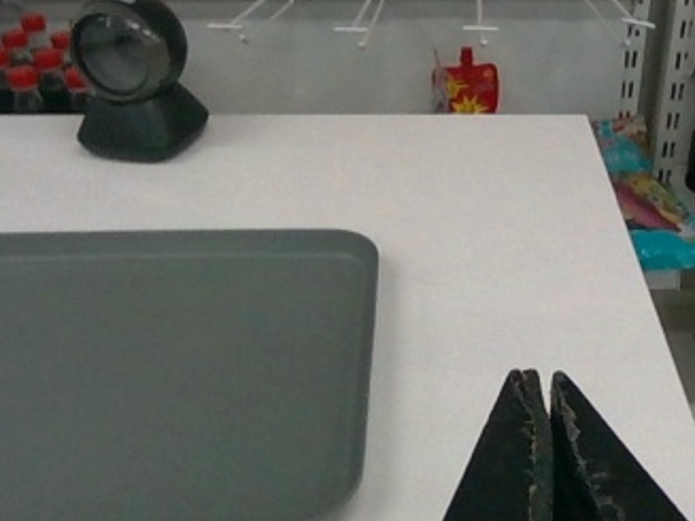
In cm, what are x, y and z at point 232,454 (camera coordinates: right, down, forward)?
(-5.7, 9.8, 44.5)

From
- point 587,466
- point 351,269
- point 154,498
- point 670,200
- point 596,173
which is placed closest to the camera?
point 587,466

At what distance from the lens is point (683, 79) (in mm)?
1180

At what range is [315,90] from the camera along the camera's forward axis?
1.255 meters

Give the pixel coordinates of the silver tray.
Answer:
(58, 383)

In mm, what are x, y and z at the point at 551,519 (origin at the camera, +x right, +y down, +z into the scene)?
(20, 26, 83)

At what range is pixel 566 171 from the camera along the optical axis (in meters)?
0.689

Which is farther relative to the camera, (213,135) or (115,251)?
(213,135)

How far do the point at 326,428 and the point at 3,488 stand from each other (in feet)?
0.519

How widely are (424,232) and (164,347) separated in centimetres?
20.3

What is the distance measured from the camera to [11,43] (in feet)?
3.648

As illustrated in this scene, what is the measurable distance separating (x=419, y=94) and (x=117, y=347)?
81.6 centimetres

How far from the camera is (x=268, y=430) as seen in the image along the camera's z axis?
455 millimetres

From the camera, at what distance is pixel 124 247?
0.603m

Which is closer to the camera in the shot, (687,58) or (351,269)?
(351,269)

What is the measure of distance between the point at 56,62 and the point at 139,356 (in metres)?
0.648

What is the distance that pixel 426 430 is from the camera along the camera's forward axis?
45.1 cm

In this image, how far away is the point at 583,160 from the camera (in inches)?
27.64
